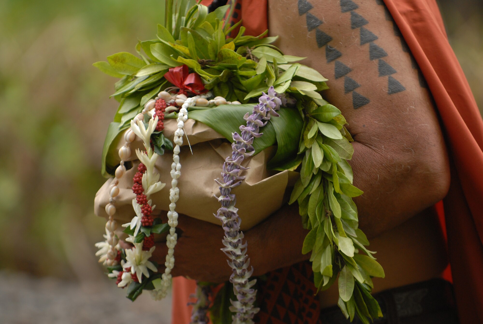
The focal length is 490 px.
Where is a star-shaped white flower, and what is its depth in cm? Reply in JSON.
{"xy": [149, 173], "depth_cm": 70.1}
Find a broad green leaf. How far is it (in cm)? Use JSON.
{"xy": [270, 131], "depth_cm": 71.5}
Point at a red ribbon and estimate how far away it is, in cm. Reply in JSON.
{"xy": [185, 79], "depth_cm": 75.1}
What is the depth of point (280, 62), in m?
0.778
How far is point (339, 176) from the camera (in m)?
0.708
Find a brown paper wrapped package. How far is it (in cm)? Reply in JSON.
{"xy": [201, 180], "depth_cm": 70.2}
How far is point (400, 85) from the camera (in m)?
0.740
